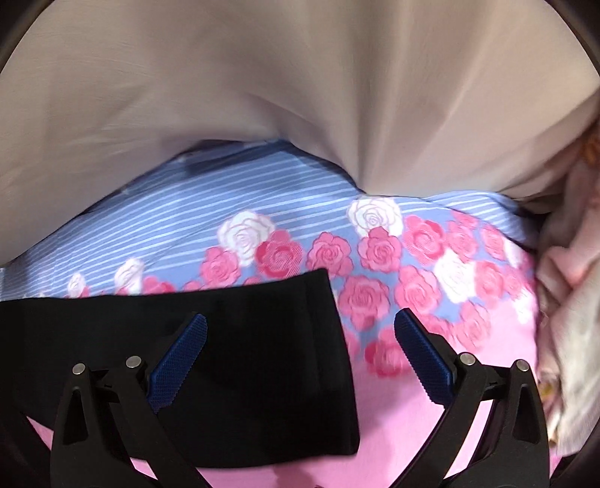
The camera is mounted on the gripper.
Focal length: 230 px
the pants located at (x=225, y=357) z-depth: 5.2 in
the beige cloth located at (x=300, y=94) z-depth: 4.0 in
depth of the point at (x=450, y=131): 4.1 in
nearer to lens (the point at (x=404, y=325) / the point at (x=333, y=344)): the point at (x=404, y=325)
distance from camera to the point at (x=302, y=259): 6.7 in
